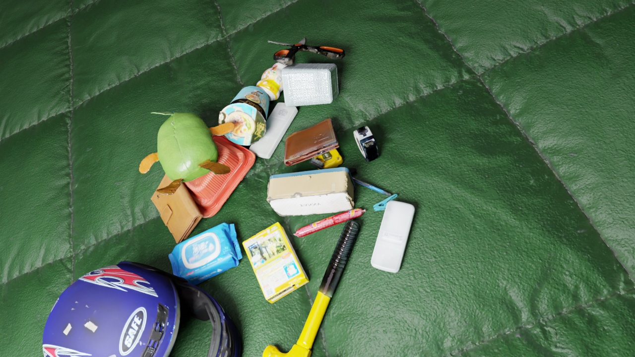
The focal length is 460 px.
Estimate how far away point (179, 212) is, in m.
0.985
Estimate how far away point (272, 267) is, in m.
0.885
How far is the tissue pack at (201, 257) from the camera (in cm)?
94.3
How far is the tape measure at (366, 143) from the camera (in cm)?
95.8
